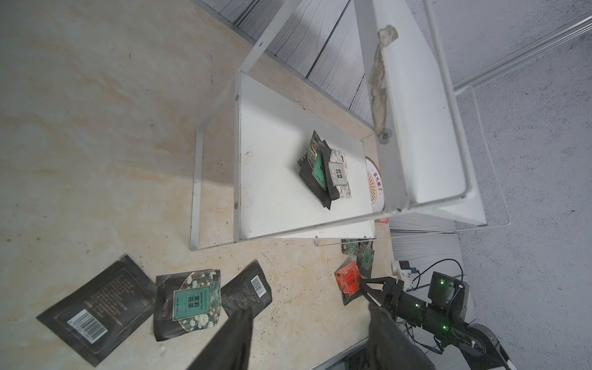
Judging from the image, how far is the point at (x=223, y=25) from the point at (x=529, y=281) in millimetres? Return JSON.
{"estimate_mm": 1002}
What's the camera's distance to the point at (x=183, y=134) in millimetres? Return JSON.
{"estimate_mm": 353}
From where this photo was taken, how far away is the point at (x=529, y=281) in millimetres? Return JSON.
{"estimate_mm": 578}
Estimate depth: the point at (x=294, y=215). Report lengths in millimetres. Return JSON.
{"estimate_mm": 273}
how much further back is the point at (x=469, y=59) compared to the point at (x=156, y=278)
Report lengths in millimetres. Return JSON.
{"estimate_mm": 349}
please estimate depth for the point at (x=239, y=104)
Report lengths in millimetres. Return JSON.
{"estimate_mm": 251}
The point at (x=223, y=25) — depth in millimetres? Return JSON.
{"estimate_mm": 459}
